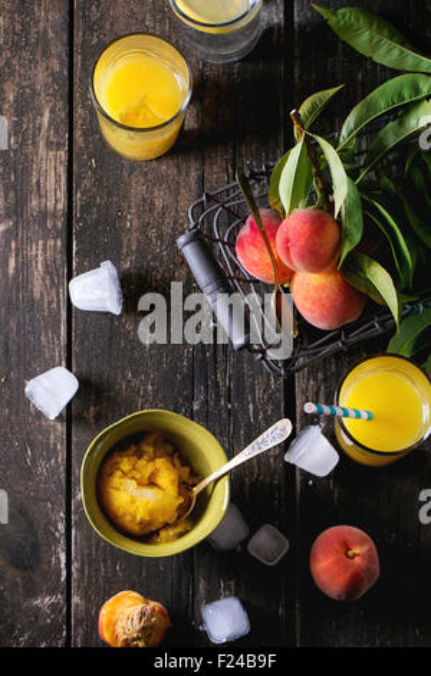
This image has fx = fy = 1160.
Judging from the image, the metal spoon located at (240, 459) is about 133 mm long.
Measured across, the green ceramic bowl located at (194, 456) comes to 131 mm.
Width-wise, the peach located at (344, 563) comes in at 67 mm.
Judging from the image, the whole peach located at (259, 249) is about 64 mm long.
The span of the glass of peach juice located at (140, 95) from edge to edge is 93 mm.
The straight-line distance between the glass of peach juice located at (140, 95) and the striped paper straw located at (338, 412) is 351 mm.
